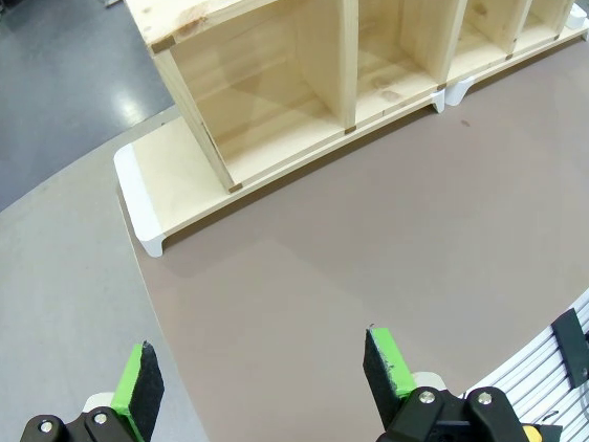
The four-bay wooden shelf at (343, 50) is how far from the camera? (Unit: mm)
=> Roughly 413 mm.
For this image, determine the depth of point (304, 128). (Unit: mm)
=> Point (304, 128) sits about 555 mm away.
Say the depth of point (296, 441). (Unit: mm)
=> Looks like 451 mm.
Camera-to-point (285, 367) range? (Unit: mm)
=> About 493 mm.
Let me know whether point (210, 114) is farther from the camera than 800 mm. Yes or no?
=> no
Can you tell if point (59, 400) is closer to the camera than point (427, 274)? Yes or no?
=> no
